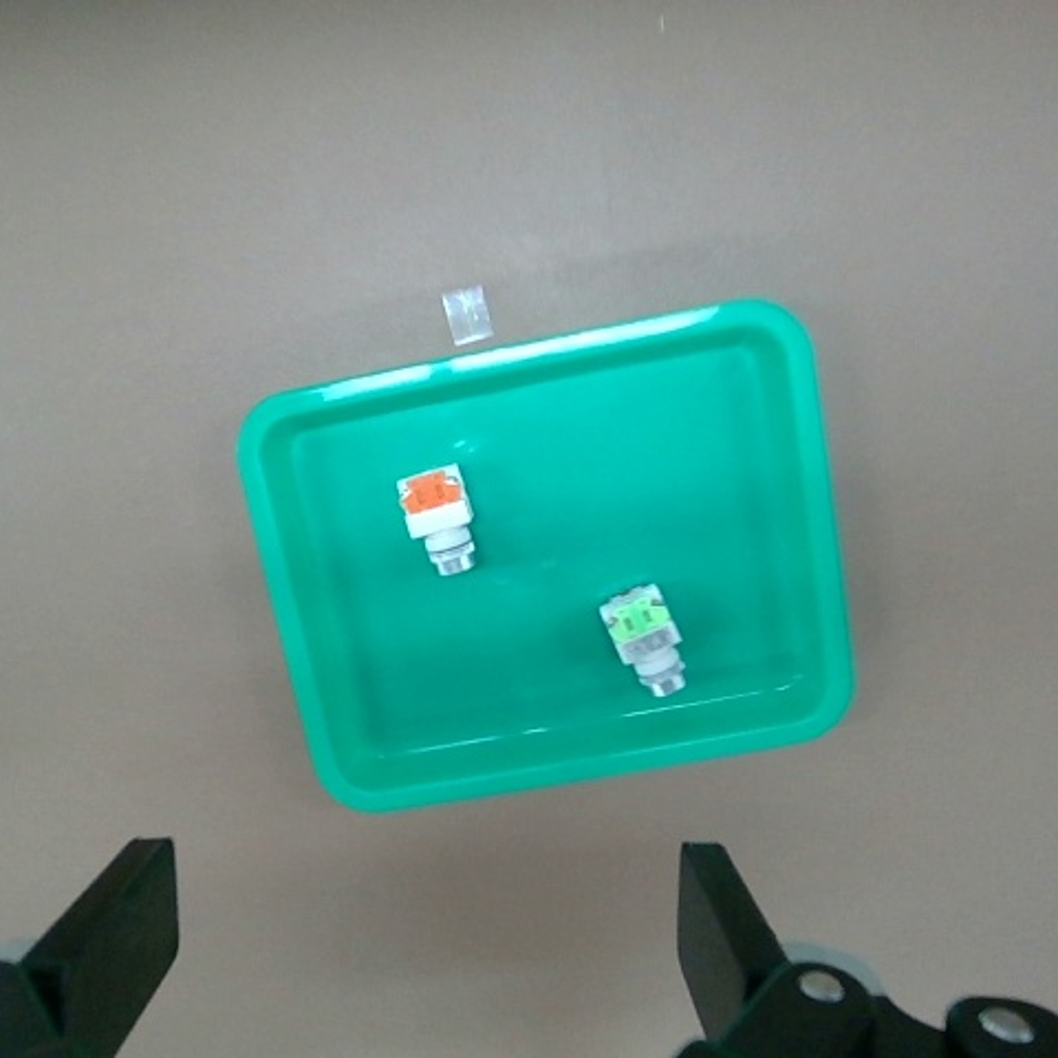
Would the green tray located at 303,444 make it through a 0.14 metres-wide passage?
=> No
What depth does the camera see the green tray located at 303,444 at in meters? A rough figure will do. Digits only.
=> 0.51
